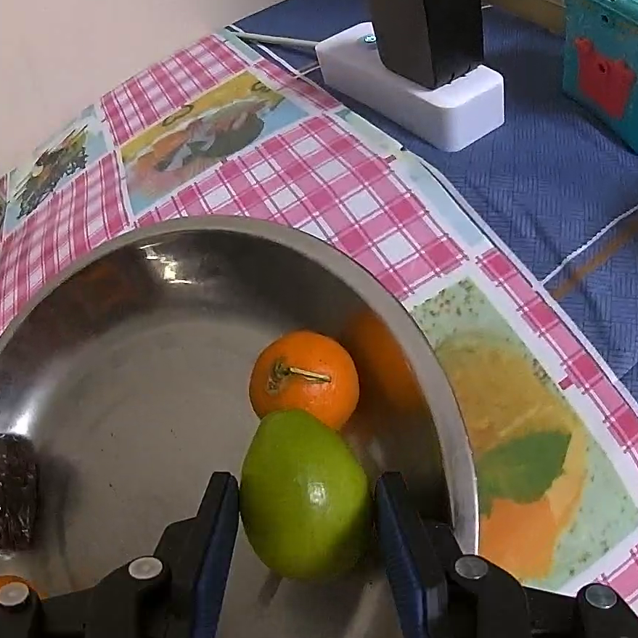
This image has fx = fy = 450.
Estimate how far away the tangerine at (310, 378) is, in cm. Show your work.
Real size ≈ 3.4 cm
Edge pixels: (253, 369), (359, 386)
Size in pixels = sqrt((359 - 253)^2 + (386 - 369)^2) = 107 px
Distance = focal length * real size / size in pixels = 450 * 3.4 / 107 = 14.3 cm
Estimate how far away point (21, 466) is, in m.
0.172
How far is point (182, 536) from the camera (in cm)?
9.0
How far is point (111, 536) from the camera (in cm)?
16.5
